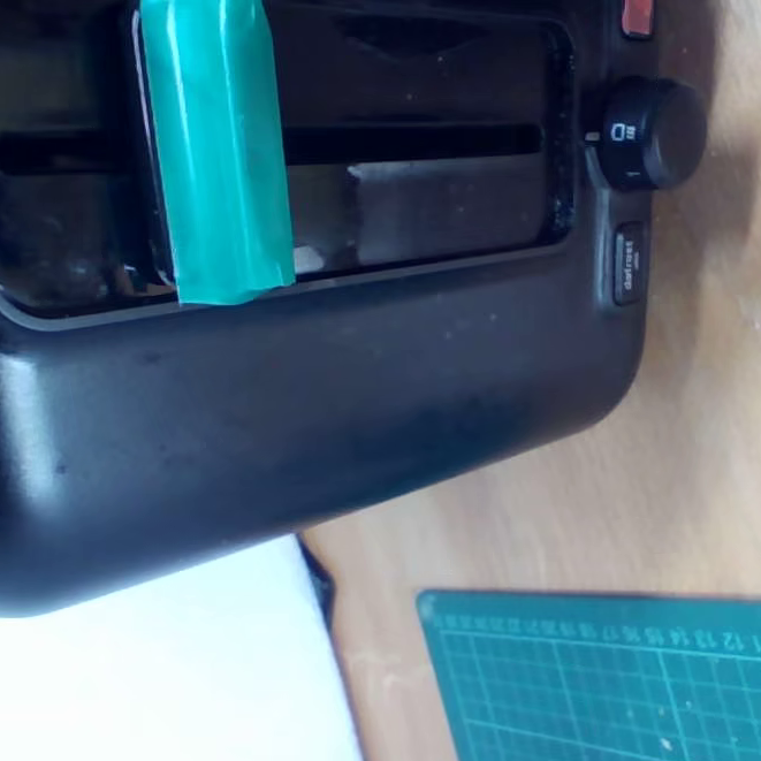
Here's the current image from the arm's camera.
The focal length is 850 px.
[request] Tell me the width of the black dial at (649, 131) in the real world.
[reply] roughly 1.4 inches
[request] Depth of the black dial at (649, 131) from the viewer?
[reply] roughly 10.6 inches
